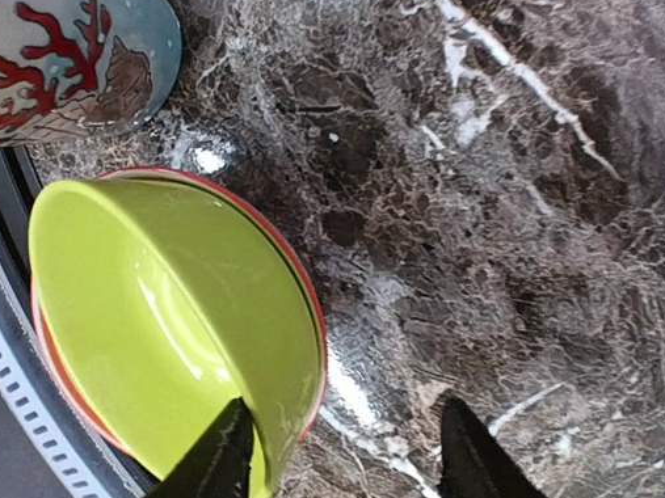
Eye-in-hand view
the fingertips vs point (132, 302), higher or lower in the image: lower
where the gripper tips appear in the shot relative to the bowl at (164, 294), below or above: below
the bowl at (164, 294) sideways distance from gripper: 2.8 inches to the left
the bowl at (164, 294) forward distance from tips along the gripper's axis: 2.6 inches
